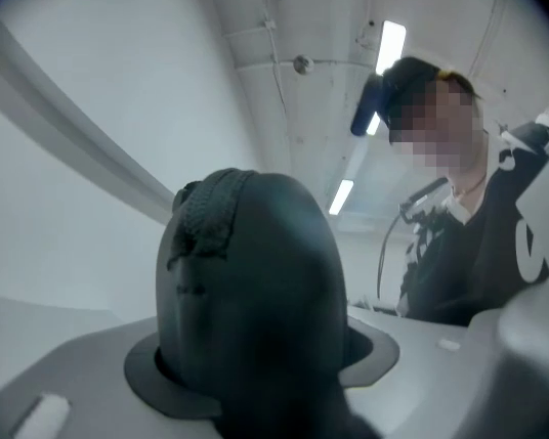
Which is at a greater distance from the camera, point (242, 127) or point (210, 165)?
Point (242, 127).
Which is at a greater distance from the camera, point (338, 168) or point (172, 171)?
Point (338, 168).
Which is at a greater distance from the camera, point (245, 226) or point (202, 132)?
Point (202, 132).
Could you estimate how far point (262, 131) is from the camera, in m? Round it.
Around 2.3 meters.
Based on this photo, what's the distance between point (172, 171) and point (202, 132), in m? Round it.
Around 0.5 meters.
